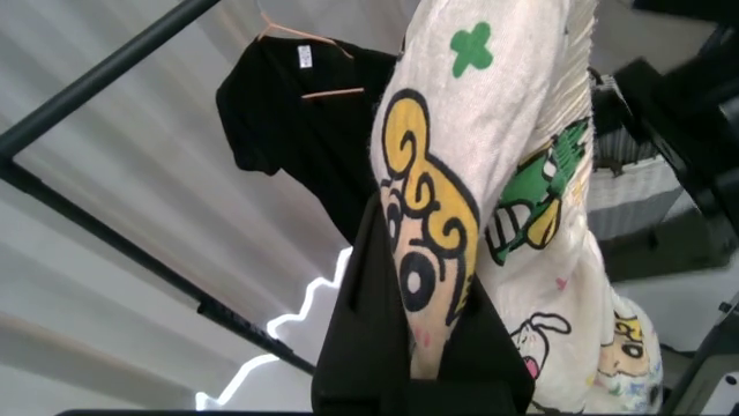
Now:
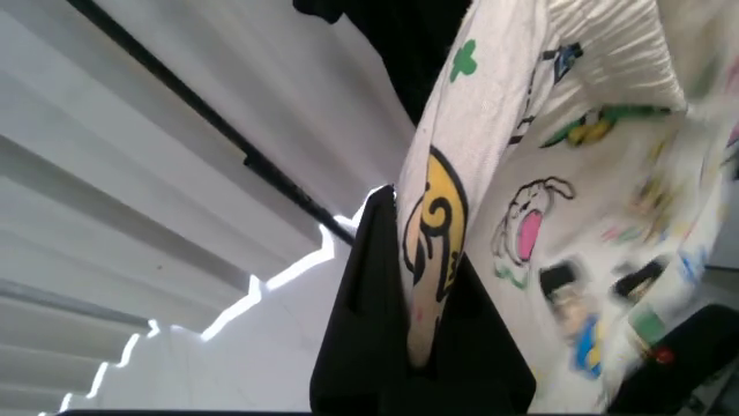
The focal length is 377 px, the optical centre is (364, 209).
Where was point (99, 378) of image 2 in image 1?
out of view
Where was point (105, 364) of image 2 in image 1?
out of view
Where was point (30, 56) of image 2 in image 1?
out of view
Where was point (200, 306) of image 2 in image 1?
out of view
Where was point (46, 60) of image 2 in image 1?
out of view
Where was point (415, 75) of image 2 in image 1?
[350, 209]
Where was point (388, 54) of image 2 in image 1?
[325, 195]
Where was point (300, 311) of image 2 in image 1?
out of view
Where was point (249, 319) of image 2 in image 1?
out of view
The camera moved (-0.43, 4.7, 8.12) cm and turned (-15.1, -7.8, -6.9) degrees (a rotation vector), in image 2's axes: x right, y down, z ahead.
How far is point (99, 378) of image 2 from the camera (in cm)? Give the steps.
Match in image 1: out of view, so can't triangulate
Depth ~ 159.1 cm
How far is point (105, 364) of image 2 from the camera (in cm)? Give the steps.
Match in image 1: out of view, so can't triangulate
Depth ~ 161.5 cm
